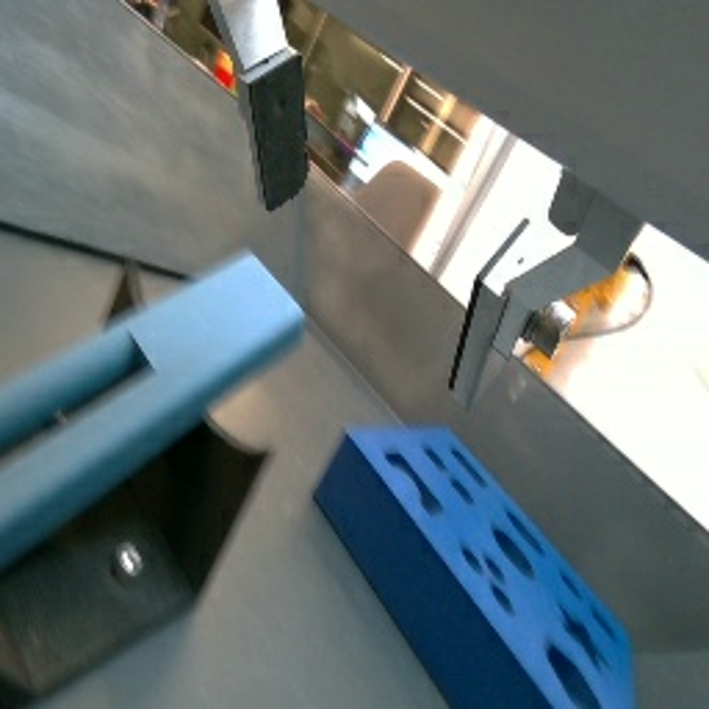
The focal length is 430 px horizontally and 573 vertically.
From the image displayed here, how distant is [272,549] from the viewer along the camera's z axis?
0.881 ft

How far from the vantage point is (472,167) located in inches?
26.57

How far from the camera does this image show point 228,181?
546 millimetres

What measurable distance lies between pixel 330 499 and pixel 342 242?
0.40m

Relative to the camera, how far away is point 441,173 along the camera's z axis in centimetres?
237.1

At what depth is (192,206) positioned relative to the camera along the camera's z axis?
48.5 cm

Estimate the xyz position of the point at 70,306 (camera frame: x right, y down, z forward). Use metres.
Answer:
(-0.200, -0.026, 0.311)

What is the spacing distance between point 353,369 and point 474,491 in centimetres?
25.7

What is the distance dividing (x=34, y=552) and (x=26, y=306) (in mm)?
163

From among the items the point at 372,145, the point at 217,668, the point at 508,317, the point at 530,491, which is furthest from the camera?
the point at 372,145

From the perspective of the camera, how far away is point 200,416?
7.88 inches

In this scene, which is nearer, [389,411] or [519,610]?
[519,610]

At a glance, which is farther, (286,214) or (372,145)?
(372,145)

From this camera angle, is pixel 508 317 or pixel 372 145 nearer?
pixel 508 317

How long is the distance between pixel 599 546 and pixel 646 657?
0.09m

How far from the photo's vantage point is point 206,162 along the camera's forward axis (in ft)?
1.68

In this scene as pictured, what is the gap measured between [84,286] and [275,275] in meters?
0.30

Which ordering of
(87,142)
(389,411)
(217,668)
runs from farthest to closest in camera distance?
1. (389,411)
2. (87,142)
3. (217,668)

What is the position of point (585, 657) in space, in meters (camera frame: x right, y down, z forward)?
(0.173, 0.165, 0.309)

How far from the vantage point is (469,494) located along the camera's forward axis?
0.40m

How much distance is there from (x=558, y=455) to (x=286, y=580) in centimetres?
40.1

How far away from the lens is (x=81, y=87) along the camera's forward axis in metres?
0.39

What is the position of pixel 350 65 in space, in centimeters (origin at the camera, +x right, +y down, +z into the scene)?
(2.9, -164.0, 324.6)
